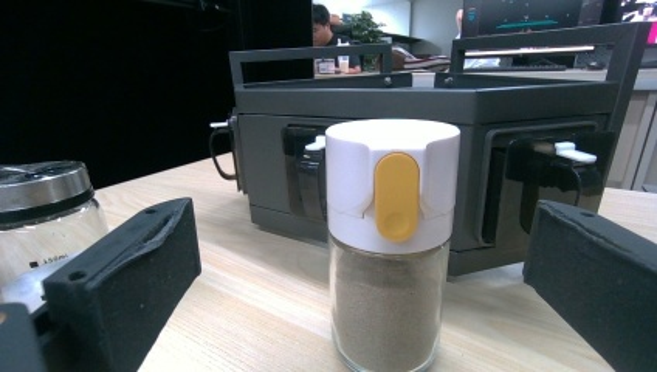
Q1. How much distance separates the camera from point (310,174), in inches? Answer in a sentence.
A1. Point (310,174) lies at roughly 9.0 in from the camera.

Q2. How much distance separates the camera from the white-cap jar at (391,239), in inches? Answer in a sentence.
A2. The white-cap jar at (391,239) lies at roughly 4.9 in from the camera.

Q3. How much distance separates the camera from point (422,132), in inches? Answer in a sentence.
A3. Point (422,132) lies at roughly 5.3 in from the camera.

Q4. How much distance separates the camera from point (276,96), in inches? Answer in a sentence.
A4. Point (276,96) lies at roughly 10.7 in from the camera.

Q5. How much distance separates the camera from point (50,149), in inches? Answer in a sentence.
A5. Point (50,149) lies at roughly 41.4 in from the camera.

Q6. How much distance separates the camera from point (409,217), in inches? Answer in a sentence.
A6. Point (409,217) lies at roughly 4.7 in from the camera.

